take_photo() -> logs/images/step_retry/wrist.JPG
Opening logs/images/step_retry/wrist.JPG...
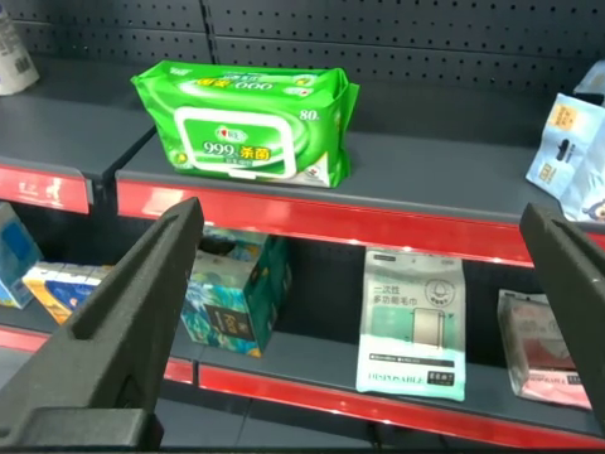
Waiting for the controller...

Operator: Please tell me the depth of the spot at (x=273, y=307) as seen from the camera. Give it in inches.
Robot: 29.9 inches
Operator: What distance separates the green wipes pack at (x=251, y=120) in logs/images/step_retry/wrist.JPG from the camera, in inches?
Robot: 15.0 inches
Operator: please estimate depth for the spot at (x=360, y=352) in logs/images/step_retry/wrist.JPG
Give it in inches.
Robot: 26.3 inches
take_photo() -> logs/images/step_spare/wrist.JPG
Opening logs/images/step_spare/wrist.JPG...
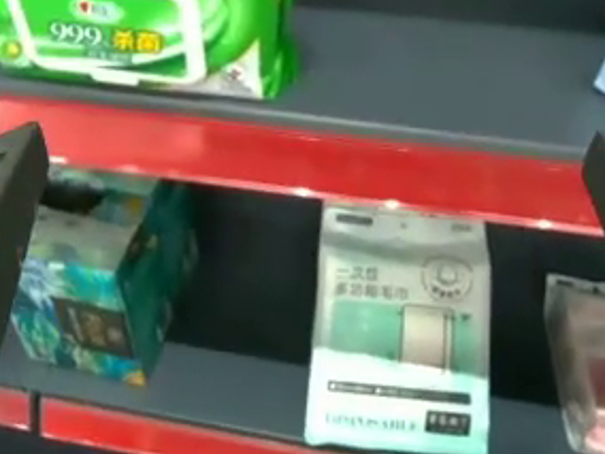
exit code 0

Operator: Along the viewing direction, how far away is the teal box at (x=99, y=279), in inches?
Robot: 24.1 inches
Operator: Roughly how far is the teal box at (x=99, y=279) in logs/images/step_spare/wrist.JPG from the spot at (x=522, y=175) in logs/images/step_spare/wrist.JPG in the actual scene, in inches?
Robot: 14.8 inches
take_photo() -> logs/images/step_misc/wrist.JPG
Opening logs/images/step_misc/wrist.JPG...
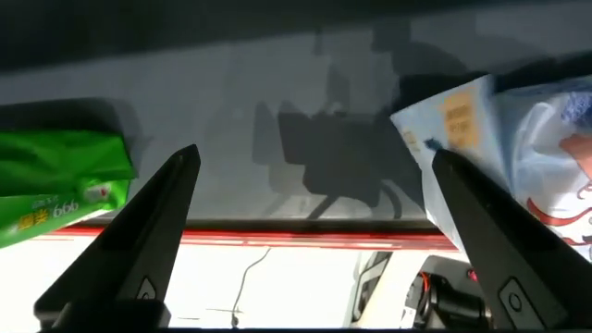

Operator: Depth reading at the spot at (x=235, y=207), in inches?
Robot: 8.9 inches
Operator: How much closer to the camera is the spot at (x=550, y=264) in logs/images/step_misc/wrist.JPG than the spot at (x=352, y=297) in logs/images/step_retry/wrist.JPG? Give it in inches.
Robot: 29.2 inches
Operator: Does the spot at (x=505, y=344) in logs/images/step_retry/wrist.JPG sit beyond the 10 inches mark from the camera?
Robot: yes
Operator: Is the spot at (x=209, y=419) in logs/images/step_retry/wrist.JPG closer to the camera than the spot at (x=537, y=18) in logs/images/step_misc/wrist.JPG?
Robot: no
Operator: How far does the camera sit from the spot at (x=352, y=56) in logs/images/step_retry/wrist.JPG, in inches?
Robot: 24.2 inches
